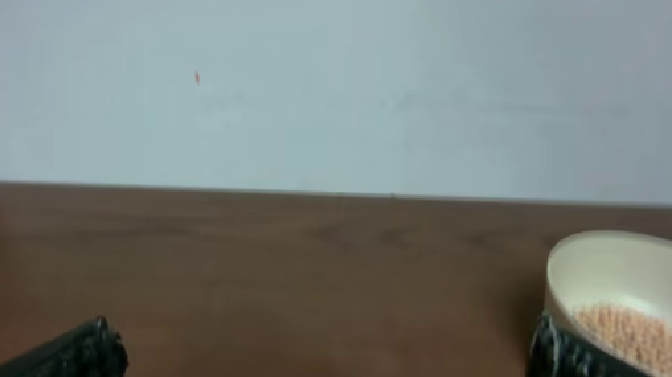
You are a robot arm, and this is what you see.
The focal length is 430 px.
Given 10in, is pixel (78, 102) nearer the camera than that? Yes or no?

No

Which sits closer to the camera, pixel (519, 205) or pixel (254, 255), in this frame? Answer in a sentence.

Pixel (254, 255) is nearer.

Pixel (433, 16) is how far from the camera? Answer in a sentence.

The camera is 20in from pixel (433, 16).

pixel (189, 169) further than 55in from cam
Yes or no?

No

